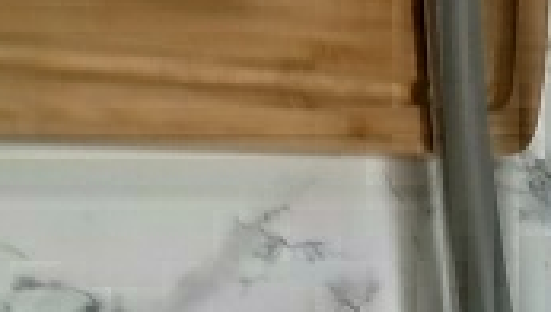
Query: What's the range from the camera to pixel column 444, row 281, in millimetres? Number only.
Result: 326
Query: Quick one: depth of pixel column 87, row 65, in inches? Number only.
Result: 9.7
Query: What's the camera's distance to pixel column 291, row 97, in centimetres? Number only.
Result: 27.8
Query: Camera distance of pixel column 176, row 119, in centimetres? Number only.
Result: 25.8
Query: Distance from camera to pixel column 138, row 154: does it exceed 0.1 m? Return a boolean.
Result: True
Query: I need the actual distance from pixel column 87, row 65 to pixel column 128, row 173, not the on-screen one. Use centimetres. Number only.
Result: 3.6
